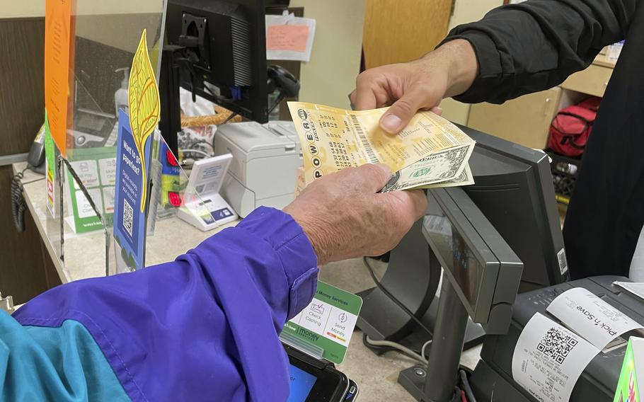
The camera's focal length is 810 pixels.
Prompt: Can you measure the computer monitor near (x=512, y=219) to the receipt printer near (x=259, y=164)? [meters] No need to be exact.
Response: 0.6 m.

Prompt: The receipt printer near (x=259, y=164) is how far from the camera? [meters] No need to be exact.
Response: 1.5 m.

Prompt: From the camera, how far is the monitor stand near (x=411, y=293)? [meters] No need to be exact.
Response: 1.2 m.

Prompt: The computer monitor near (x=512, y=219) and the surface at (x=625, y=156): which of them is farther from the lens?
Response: The surface at (x=625, y=156).

